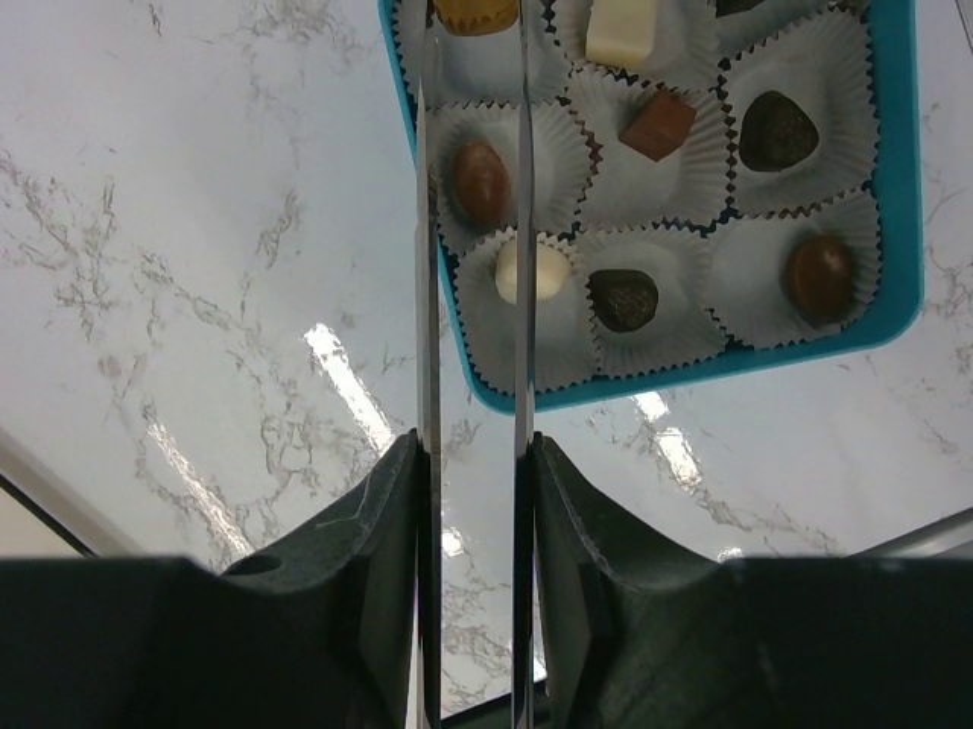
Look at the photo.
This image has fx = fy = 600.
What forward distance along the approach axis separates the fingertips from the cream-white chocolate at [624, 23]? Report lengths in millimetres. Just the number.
176

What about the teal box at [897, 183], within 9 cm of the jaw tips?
No.

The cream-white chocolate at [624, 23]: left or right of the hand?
right

